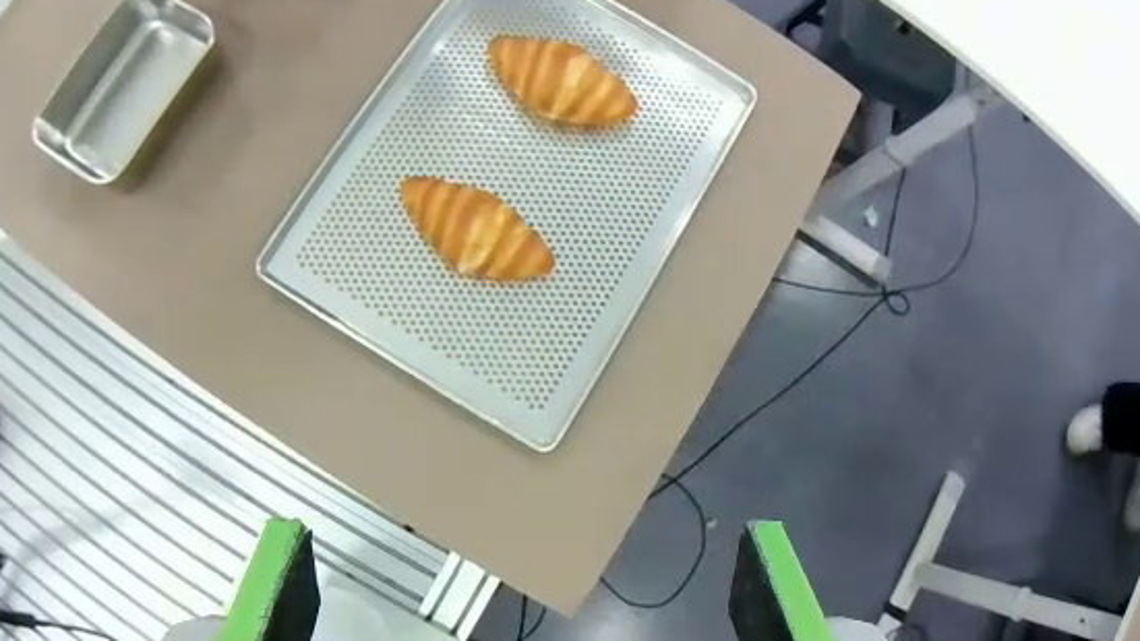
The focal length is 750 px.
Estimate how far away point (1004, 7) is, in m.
0.757
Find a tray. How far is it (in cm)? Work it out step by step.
Location: (547, 329)
Endpoints: (370, 100), (657, 276)
Apparent span = sqrt((657 - 370)**2 + (276 - 100)**2) = 337 px
Physical span ~ 31.1 cm
Distance from the camera = focal length * physical span / apparent span = 750 * 31.1 / 337 = 69.2 cm
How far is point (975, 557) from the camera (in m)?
1.590
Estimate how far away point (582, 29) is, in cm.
69.6
